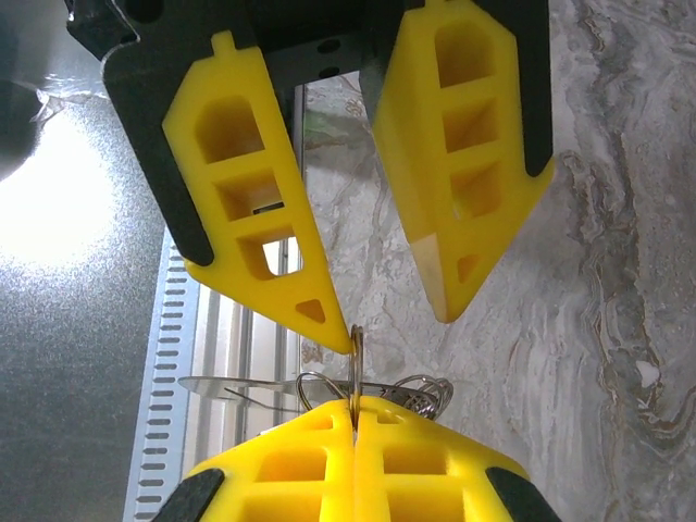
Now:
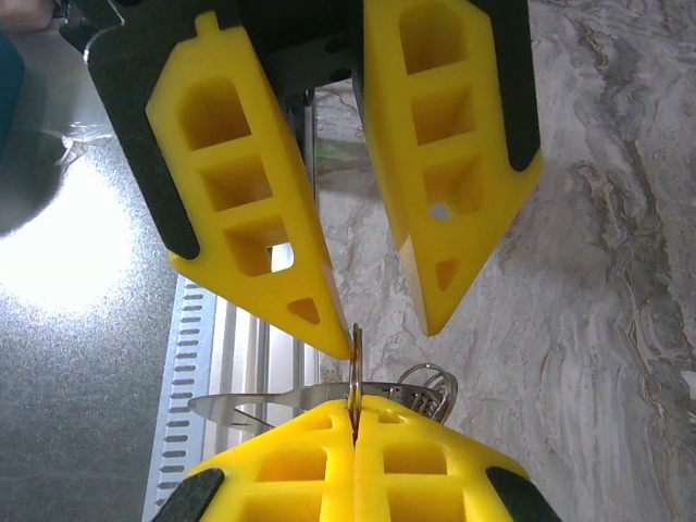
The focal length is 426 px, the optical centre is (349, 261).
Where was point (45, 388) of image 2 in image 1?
[28, 354]
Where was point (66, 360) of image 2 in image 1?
[50, 327]
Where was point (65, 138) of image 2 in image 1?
[40, 92]
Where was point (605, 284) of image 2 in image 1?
[577, 276]
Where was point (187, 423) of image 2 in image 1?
[171, 393]
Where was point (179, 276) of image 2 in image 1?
[164, 247]
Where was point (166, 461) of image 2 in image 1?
[151, 428]
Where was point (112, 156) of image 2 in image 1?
[92, 115]
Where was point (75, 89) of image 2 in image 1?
[49, 38]
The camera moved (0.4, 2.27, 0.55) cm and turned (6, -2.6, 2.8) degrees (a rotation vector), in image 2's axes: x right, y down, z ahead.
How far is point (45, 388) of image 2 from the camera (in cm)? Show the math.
Match in image 1: (28, 354)
Lens distortion: small
With the camera's turn undone = (28, 354) rotated by (-6, 2.6, -2.8) degrees = (54, 413)
Shift in y = 413 - 388 = 25 px
Pixels from centre = 413 - 261 = 152 px
Depth = (focal length * move down - pixels from centre * move ahead) / shift = (426 * 2.27 - 152 * 0.55) / 25 = (967.02 - 83.6) / 25 = 883.42 / 25 = 35.3 cm
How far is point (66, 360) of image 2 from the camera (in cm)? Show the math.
Match in image 1: (50, 327)
Lens distortion: small
With the camera's turn undone = (50, 327) rotated by (-6, 2.6, -2.8) degrees = (76, 385)
Shift in y = 385 - 360 = 25 px
Pixels from centre = 385 - 261 = 124 px
Depth = (focal length * move down - pixels from centre * move ahead) / shift = (426 * 2.27 - 124 * 0.55) / 25 = (967.02 - 68.2) / 25 = 898.82 / 25 = 36.0 cm
